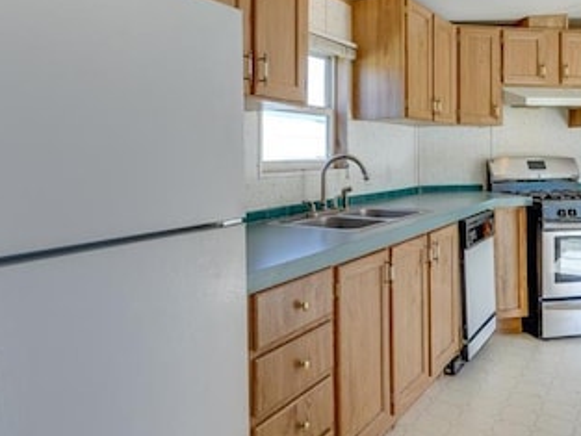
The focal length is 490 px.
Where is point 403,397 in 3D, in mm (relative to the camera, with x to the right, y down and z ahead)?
(510, 780, 2298)

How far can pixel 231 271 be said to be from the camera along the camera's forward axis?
1162mm

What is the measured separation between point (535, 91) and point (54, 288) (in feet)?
12.0

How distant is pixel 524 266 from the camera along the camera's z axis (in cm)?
338

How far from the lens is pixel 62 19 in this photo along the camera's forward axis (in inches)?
30.4

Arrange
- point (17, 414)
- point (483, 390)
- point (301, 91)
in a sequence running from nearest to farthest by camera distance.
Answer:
point (17, 414)
point (301, 91)
point (483, 390)

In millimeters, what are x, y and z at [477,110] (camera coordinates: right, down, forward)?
(1382, -799, 3472)

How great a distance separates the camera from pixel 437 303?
2.54 m

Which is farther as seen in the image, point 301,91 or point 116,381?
point 301,91

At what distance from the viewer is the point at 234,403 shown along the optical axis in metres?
1.20

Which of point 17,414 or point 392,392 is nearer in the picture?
point 17,414

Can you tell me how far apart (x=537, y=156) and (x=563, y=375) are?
1879mm

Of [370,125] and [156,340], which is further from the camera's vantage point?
[370,125]

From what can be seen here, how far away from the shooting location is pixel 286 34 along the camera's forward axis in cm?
196

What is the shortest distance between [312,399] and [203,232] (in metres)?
0.86

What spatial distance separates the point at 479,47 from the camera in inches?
136

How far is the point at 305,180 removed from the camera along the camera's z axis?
2.71 metres

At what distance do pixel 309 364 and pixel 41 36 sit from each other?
1.24 metres

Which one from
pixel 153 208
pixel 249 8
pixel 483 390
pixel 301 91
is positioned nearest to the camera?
pixel 153 208

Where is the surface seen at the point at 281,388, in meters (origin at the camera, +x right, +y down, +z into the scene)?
(-0.02, 0.48, 1.52)

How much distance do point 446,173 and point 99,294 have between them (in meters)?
3.46

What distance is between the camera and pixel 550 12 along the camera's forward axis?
345 cm

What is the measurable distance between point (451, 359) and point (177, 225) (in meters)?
2.23
